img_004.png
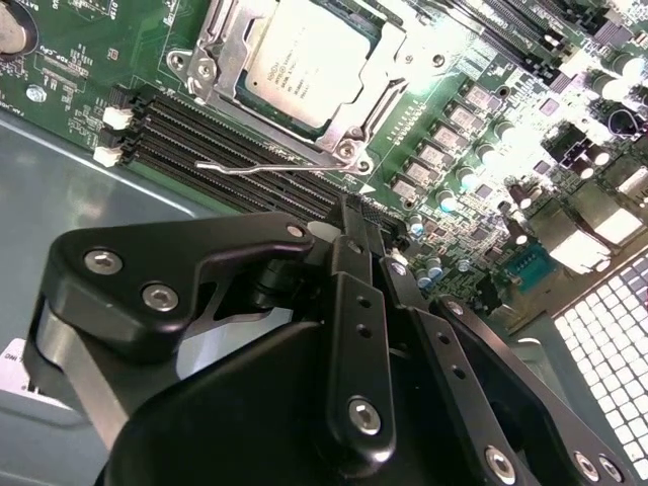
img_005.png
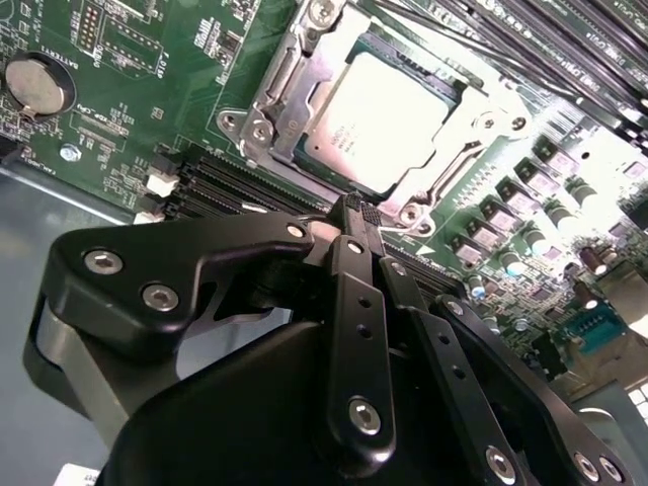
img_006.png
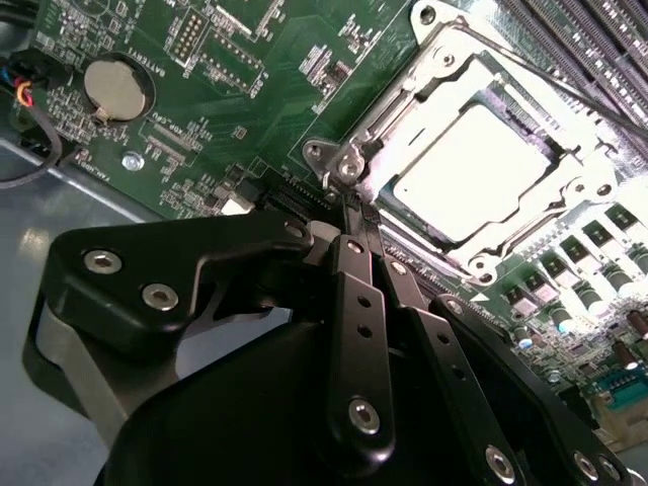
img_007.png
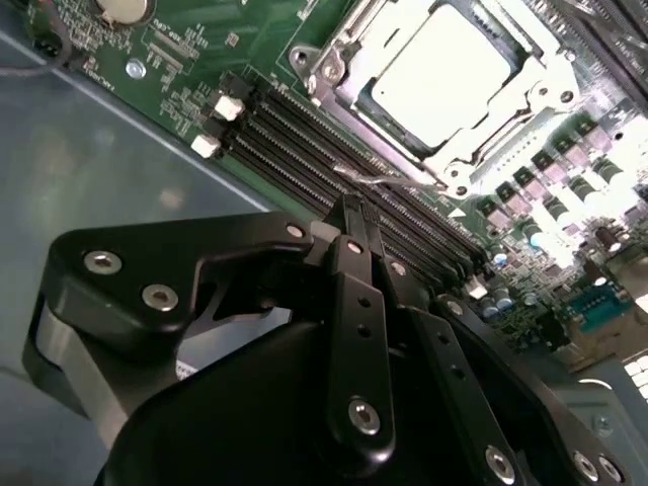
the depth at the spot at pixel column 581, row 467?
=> 7.7 centimetres.
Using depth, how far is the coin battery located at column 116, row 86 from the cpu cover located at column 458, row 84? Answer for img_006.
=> 11.0 centimetres.
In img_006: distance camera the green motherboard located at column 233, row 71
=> 13.2 centimetres.
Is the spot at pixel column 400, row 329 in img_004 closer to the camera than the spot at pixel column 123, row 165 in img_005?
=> Yes.
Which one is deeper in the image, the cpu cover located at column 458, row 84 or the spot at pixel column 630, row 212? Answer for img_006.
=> The spot at pixel column 630, row 212.
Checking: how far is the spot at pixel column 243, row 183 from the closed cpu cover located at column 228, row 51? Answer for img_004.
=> 6.3 centimetres.
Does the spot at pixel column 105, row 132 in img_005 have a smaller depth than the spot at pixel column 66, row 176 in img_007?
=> Yes.
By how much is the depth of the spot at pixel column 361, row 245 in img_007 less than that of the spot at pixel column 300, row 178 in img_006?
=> 2.8 centimetres.
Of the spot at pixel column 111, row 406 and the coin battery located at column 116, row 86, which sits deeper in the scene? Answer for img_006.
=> The coin battery located at column 116, row 86.
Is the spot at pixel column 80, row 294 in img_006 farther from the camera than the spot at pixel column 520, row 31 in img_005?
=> No.
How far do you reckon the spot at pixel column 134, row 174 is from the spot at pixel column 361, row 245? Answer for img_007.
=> 12.1 centimetres.
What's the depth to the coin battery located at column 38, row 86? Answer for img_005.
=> 14.3 centimetres.
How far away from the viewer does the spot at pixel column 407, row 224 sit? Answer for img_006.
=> 16.0 centimetres.
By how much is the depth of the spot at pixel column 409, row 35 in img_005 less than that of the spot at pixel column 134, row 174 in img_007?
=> 5.4 centimetres.
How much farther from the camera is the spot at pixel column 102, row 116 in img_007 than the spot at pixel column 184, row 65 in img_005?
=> 2.7 centimetres.
